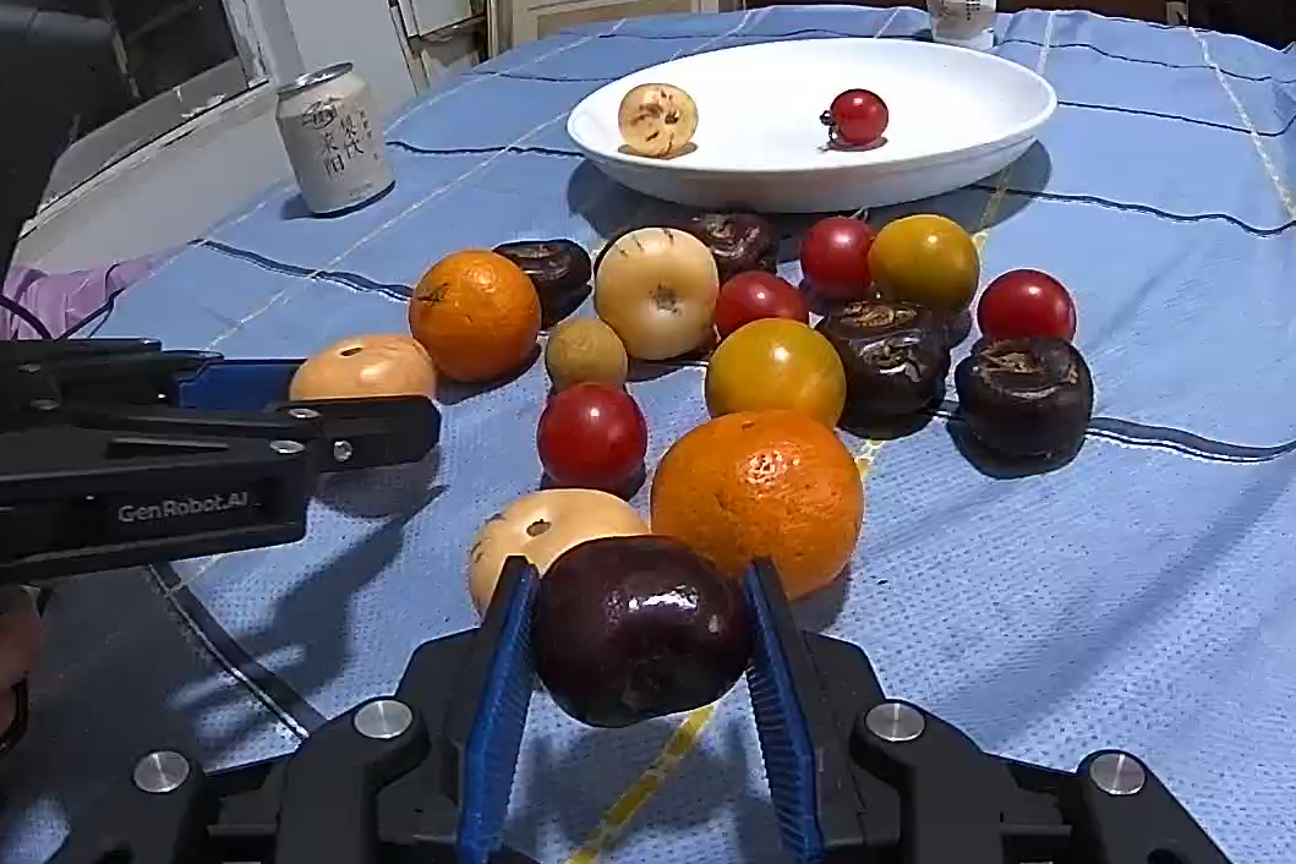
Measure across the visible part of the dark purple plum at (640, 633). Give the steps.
True span ~ 2.8 cm
Endpoints: (616, 536), (661, 716)
Span in pixels = sqrt((661 - 616)**2 + (716 - 536)**2) = 186 px
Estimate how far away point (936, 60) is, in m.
0.41
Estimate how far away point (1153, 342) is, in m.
0.21
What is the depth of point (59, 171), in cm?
101.7
